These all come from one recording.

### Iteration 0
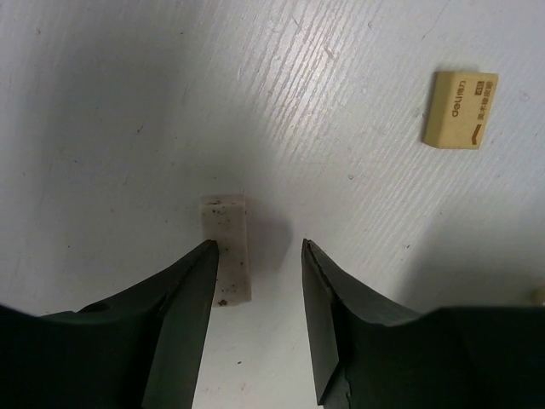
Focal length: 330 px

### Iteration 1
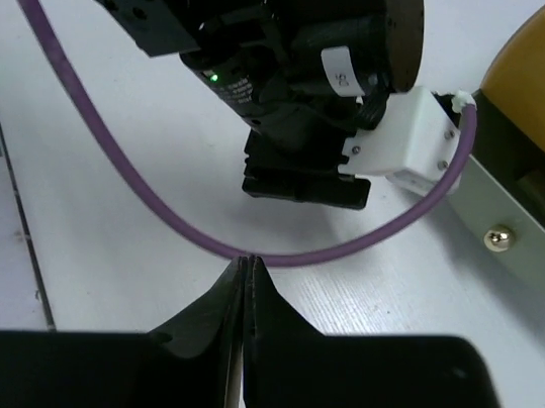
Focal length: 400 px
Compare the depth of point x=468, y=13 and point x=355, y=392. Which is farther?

Point x=468, y=13.

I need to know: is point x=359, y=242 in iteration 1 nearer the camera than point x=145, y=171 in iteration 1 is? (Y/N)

Y.

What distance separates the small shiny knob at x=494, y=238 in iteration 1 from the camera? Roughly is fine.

327 millimetres.

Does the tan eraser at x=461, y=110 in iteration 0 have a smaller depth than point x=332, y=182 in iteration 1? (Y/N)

Y.

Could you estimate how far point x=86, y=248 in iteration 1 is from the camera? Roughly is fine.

385 millimetres.

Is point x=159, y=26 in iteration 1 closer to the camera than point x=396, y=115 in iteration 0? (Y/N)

N.

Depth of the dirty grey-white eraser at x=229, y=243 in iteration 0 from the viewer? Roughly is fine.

152 millimetres.

